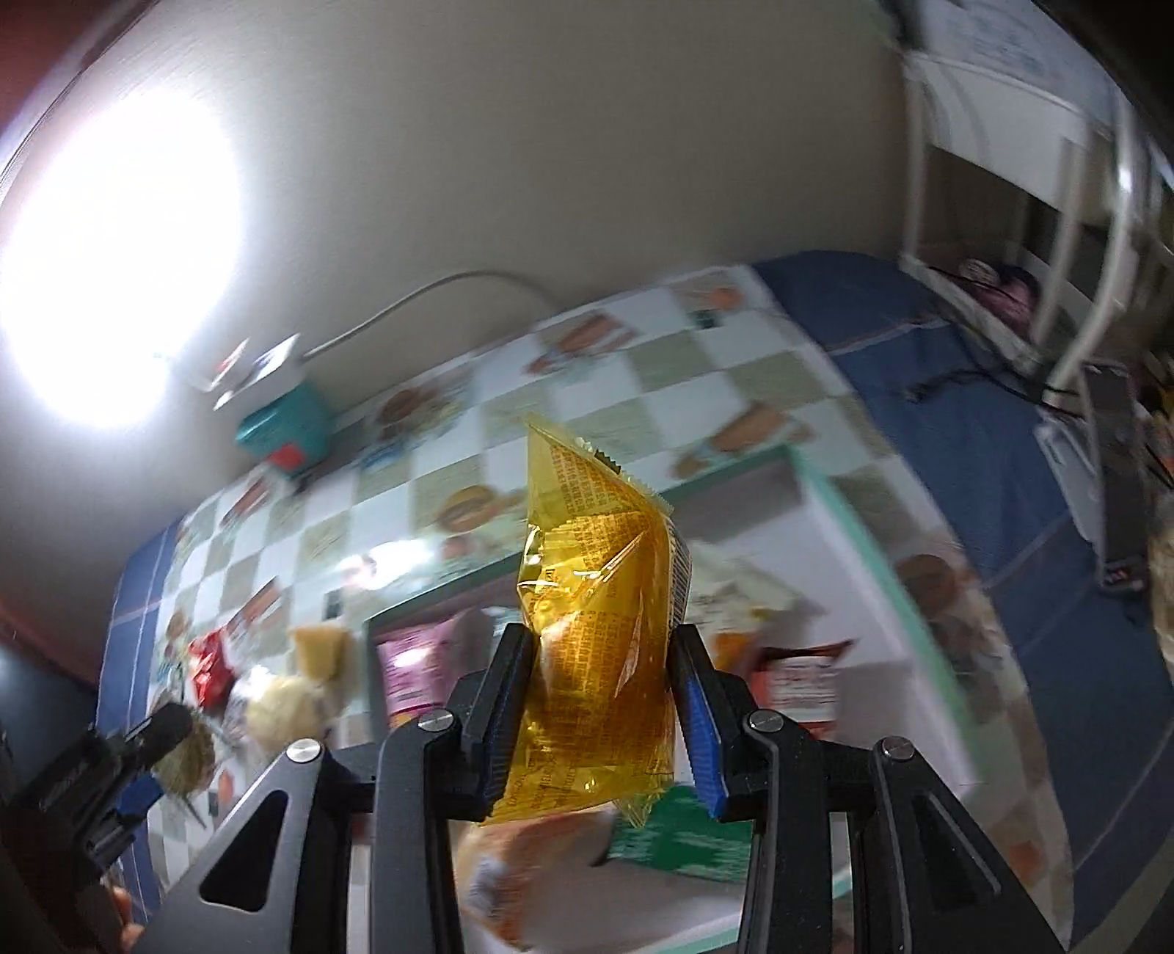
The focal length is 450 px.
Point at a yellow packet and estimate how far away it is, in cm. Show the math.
Pixel: (605, 571)
Edge pixels: (525, 621), (667, 635)
Apparent size = sqrt((667 - 525)^2 + (635 - 621)^2) = 143 px
Real size ≈ 3.6 cm
Depth = focal length * real size / apparent size = 450 * 3.6 / 143 = 11.3 cm
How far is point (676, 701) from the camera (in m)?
0.097
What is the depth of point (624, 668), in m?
0.101
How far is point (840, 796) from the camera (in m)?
0.060
